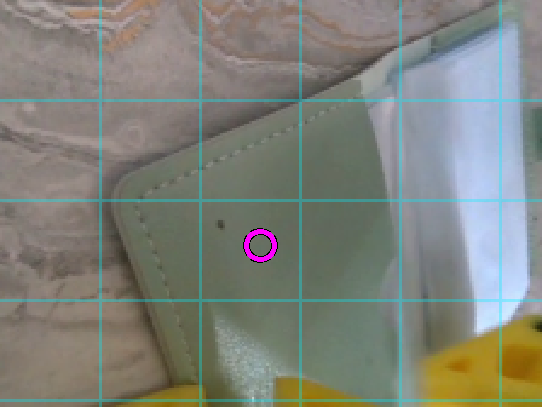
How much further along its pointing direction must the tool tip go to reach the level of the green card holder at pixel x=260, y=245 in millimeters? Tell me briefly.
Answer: 19 millimetres more.
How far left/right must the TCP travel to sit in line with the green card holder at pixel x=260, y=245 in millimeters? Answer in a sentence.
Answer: My estimate is 5 millimetres right.
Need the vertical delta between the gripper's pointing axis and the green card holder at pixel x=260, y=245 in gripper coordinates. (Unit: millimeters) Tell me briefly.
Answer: Just 24 millimetres up.
